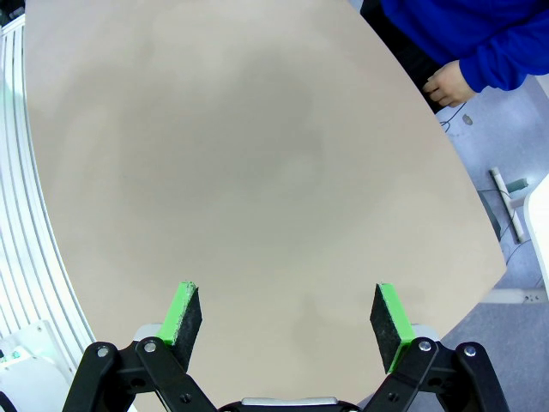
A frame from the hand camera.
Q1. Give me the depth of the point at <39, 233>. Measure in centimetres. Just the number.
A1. 45.6

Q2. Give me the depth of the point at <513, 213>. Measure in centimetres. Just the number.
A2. 148.0

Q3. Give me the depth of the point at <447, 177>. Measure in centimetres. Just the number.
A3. 44.7

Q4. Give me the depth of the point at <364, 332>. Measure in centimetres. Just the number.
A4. 37.4

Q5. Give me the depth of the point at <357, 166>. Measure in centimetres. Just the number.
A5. 42.1

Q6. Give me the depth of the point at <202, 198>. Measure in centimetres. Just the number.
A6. 37.6

